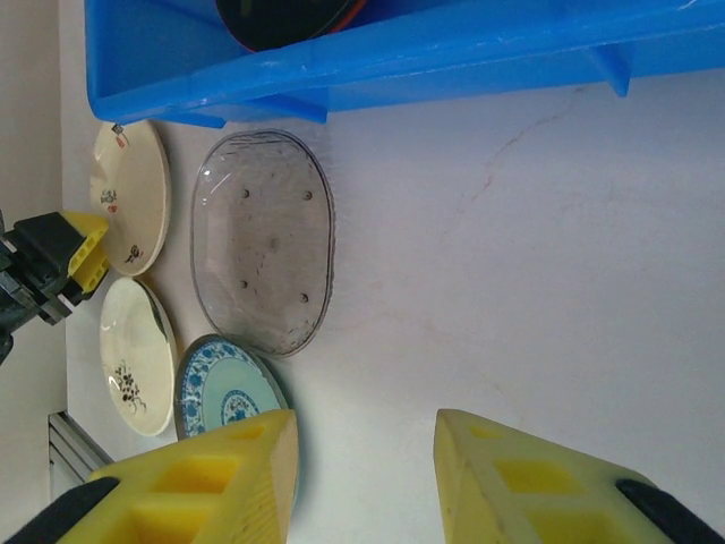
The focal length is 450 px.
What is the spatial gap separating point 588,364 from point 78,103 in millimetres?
563

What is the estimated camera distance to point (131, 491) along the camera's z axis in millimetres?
60

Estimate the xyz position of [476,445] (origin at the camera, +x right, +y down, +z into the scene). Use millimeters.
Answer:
(19, 29, 74)

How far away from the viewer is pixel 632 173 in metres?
0.17

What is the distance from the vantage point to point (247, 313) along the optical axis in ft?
1.05

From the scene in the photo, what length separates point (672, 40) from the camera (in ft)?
0.40

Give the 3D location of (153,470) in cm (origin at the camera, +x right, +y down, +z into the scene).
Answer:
(-3.1, 3.0, 6.6)

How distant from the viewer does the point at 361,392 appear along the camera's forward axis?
0.875 ft

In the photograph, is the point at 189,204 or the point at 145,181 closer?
the point at 189,204

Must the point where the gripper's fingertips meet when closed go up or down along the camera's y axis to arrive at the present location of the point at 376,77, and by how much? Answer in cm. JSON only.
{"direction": "up", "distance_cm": 9.4}

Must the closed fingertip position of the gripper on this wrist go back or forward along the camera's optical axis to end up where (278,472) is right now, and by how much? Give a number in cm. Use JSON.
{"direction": "back", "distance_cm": 1.7}

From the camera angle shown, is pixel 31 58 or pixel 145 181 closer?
pixel 145 181

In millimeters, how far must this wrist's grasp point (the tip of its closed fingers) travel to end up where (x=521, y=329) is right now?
132

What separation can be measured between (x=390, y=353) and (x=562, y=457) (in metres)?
0.18

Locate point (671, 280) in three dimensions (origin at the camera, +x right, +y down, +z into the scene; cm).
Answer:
(11.7, 0.3, 16.6)

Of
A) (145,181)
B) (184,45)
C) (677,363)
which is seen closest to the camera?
(677,363)

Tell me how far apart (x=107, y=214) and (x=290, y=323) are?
0.28 m

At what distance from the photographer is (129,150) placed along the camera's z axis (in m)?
0.42

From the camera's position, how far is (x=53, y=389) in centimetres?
64.8

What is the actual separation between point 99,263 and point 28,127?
274 millimetres

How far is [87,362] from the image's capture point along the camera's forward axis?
540mm

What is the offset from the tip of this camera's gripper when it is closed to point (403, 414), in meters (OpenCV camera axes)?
(0.023, 0.046, 0.155)

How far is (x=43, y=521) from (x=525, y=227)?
0.624ft

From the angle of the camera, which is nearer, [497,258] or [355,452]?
[497,258]

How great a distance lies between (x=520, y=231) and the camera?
0.657ft

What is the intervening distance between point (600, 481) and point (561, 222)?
146 mm

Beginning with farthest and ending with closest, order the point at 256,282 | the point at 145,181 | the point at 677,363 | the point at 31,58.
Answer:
the point at 31,58
the point at 145,181
the point at 256,282
the point at 677,363
